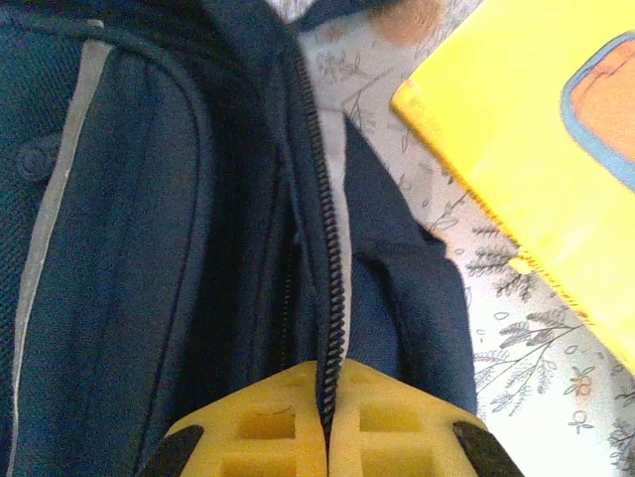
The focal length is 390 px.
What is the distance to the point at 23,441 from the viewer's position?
0.13 m

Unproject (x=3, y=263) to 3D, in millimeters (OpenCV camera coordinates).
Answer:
(-110, 9, 132)

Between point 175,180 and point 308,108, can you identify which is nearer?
point 308,108

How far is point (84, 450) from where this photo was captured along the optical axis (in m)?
0.13

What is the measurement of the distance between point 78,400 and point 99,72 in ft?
0.41

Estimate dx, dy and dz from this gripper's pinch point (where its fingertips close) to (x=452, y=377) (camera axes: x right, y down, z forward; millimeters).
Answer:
(49, 19, 55)

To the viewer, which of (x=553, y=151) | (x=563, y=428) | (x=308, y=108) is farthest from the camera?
(x=563, y=428)

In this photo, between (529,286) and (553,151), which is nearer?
(553,151)

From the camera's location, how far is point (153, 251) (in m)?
0.14

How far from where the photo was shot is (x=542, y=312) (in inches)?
7.47

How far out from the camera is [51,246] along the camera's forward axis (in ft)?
0.45

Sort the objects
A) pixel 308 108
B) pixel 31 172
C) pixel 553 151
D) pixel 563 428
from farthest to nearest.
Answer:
pixel 563 428 > pixel 31 172 > pixel 553 151 > pixel 308 108

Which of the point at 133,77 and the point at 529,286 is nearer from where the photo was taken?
the point at 133,77

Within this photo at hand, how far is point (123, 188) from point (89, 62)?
0.171ft

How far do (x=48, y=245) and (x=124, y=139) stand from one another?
48mm

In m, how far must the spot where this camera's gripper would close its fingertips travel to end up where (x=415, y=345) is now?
0.07

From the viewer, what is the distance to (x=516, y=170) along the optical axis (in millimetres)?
118

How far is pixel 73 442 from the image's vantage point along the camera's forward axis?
0.13 metres

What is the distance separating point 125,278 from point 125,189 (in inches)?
1.38

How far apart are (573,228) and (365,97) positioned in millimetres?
132

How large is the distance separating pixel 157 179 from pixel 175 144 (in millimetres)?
15

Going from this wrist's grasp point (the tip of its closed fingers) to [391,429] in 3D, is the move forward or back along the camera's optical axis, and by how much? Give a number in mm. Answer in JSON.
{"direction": "back", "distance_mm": 20}

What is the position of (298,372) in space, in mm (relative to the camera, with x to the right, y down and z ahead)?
(-5, 29, 84)

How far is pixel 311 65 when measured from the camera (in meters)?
0.21

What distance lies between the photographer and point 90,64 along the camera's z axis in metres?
0.15

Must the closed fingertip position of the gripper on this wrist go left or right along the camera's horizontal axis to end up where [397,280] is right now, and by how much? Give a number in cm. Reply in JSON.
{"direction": "right", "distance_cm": 2.9}

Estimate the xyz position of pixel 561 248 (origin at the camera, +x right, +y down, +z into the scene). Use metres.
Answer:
(0.073, 0.003, 0.117)
